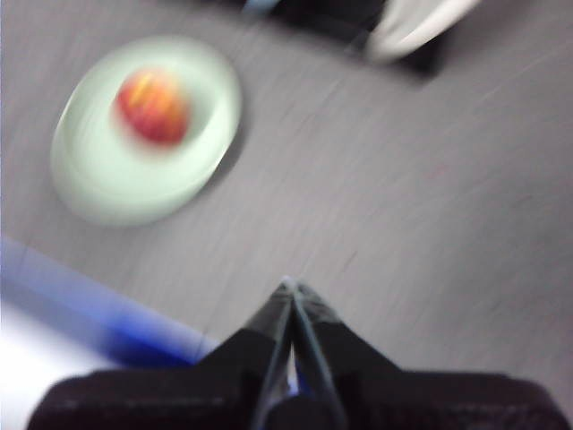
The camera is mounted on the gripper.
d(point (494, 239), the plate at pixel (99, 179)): 43.4 cm
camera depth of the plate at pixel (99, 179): 46.3 cm
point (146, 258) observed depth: 42.9 cm
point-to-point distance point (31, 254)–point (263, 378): 45.3 cm
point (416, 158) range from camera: 45.3 cm
